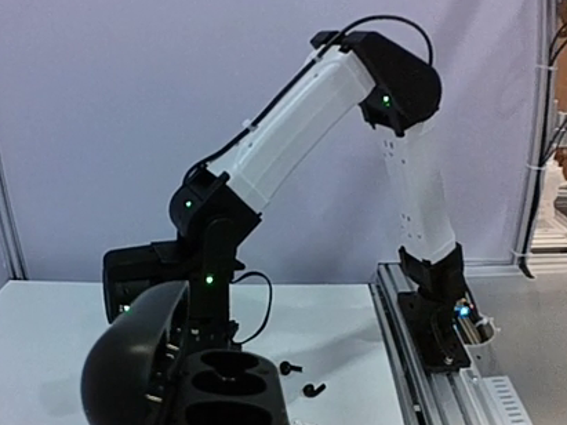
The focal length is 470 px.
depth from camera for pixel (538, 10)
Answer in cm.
~70.1 centimeters
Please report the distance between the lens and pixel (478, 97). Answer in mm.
~765 millimeters
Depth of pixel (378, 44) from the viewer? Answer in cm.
~42.5 centimeters
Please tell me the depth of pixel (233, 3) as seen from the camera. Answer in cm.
~71.3 centimeters
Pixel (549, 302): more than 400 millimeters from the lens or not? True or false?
true
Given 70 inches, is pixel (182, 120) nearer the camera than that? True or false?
true
